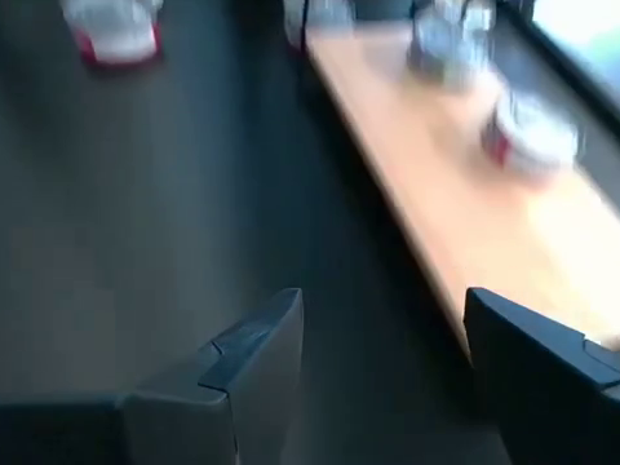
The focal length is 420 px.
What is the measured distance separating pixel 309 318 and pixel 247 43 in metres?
0.362

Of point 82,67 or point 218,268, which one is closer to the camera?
point 218,268

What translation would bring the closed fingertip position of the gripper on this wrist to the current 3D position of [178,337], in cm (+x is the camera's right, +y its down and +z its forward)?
(-11.2, 5.5, 19.4)

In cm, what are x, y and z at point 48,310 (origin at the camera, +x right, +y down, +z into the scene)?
(-18.0, 5.4, 30.7)

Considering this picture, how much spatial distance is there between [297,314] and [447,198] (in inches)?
10.91

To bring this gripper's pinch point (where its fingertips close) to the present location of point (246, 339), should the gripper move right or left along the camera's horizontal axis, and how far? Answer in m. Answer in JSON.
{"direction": "left", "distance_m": 0.033}

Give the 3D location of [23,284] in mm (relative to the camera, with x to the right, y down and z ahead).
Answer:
(-202, 37, 316)

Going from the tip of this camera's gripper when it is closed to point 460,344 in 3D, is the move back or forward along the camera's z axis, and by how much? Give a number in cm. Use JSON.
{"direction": "forward", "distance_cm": 20.1}

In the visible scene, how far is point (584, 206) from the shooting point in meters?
0.353

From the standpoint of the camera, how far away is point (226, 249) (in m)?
0.346

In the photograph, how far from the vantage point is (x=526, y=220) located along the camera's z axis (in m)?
0.337

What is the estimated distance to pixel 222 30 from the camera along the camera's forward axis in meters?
0.526

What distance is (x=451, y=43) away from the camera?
43.1cm

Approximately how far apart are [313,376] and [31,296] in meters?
0.205

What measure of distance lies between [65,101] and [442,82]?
0.378m

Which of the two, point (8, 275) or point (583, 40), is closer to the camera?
point (8, 275)

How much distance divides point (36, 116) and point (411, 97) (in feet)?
1.164

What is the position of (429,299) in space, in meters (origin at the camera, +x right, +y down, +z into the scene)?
(0.098, 0.054, 0.335)

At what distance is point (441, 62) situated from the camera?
0.427 meters

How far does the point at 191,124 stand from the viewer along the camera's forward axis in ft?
1.396

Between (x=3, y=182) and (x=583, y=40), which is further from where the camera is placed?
(x=583, y=40)

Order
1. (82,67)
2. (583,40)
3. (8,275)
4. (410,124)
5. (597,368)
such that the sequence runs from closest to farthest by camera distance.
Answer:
(597,368) < (8,275) < (410,124) < (82,67) < (583,40)

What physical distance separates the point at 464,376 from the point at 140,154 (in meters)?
0.335

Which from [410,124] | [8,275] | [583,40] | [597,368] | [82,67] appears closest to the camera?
[597,368]

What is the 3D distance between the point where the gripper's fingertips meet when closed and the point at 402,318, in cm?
22.8

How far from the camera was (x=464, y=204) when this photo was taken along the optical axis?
0.340m

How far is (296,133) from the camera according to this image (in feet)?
1.421
